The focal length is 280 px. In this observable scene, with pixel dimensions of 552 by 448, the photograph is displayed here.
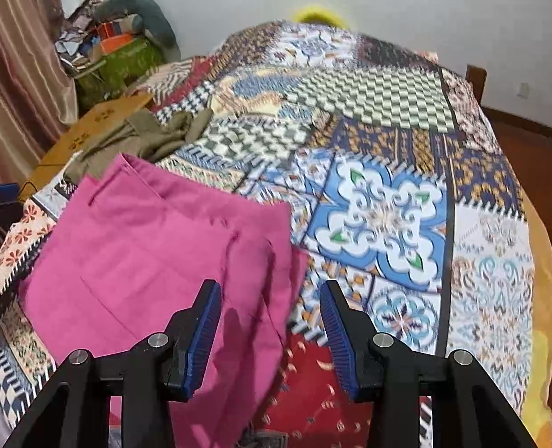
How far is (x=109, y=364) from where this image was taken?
2.51 inches

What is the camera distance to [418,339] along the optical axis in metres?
0.177

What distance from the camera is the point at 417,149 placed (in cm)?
32.8

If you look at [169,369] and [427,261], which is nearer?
[169,369]

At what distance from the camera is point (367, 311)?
7.77 inches

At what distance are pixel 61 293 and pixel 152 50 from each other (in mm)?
1772

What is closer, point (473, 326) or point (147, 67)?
point (473, 326)

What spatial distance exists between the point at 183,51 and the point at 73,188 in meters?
1.508

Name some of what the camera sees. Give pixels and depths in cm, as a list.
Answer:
- pink pants [153, 265]: 18.3 cm

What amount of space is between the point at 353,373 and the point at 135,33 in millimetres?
1867

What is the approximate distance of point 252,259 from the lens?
17.7 cm

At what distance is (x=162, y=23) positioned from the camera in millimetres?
1229

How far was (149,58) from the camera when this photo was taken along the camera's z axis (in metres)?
1.362

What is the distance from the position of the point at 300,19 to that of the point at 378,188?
1377 mm

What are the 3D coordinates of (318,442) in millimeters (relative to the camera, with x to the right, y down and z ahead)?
(27, 134, 128)

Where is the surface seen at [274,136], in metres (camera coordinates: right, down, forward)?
(-0.001, -0.113, 0.345)

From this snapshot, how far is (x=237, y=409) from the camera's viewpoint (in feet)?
0.414

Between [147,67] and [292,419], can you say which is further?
[147,67]
